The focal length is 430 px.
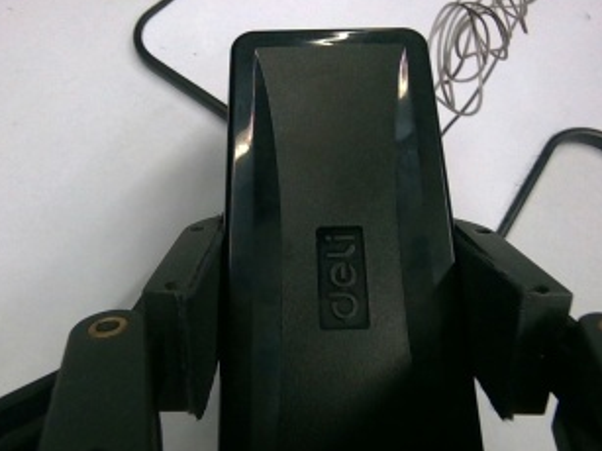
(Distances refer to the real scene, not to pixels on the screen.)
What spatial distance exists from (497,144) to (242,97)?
0.11m

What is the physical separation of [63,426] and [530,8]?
230 mm

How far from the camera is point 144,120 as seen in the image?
0.523ft

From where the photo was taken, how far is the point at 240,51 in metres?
0.09

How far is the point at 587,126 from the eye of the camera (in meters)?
0.17

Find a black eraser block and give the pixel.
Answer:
[338, 183]

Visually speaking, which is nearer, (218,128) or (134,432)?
(134,432)

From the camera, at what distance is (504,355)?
69 mm

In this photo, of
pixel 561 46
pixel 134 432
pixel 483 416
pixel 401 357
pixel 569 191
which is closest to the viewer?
pixel 134 432

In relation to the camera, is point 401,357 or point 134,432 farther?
point 401,357

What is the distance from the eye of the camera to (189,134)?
0.519 feet

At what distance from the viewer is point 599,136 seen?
16.6 centimetres

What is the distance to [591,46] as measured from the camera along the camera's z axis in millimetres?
185

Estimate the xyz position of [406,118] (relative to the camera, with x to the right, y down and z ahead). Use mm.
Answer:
(22, -22, 89)

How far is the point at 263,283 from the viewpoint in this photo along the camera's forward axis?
0.08 meters

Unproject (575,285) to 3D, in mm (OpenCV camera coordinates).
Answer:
(94, 20, 145)
